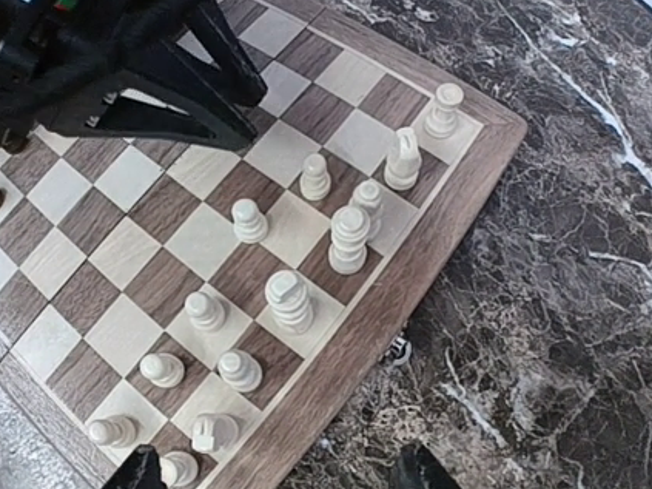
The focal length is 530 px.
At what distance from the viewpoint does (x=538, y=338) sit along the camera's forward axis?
0.891ft

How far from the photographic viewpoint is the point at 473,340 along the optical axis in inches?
10.67

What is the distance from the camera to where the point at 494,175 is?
267 millimetres

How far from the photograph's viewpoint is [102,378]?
0.757ft

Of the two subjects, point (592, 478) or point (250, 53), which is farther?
point (250, 53)

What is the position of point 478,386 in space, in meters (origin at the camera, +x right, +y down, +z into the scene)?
(0.080, 0.074, 0.263)

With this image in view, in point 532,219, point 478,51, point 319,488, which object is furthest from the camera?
point 478,51

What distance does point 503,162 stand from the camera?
270mm

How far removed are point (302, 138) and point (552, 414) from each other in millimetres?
201

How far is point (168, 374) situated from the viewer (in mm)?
225

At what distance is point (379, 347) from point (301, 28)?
19.2 cm

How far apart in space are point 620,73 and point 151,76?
32.9 cm

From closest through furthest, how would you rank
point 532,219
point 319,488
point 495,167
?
point 319,488
point 495,167
point 532,219

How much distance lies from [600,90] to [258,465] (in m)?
0.318

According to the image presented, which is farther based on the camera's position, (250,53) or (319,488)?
(250,53)

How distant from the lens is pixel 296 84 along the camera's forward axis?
0.286 m

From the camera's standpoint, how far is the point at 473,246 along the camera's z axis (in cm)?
28.7

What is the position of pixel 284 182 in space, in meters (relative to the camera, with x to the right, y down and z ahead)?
(-0.021, -0.031, 0.266)

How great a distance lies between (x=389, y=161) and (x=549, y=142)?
5.07 inches

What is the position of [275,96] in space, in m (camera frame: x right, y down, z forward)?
(-0.028, -0.082, 0.283)

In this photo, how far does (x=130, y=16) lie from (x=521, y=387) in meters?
0.252

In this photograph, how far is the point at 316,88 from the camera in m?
0.285

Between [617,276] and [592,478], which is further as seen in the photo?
[617,276]
